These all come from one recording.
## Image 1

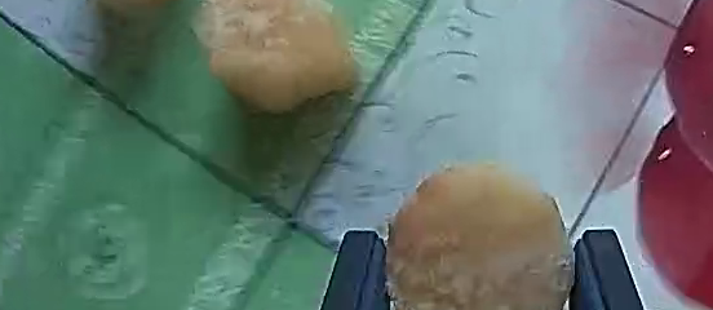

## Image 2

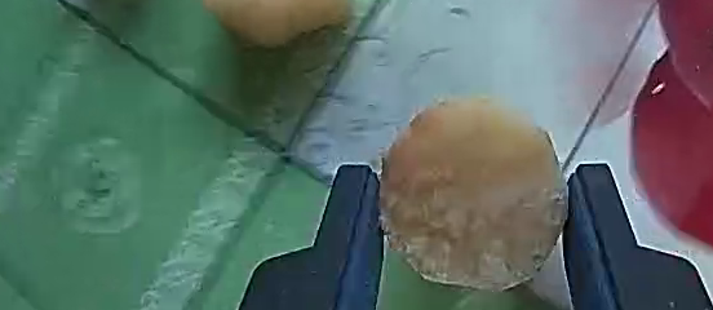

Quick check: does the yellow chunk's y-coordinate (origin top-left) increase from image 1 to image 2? No
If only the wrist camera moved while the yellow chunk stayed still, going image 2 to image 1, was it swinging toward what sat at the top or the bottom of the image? The top
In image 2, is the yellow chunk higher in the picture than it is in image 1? Yes
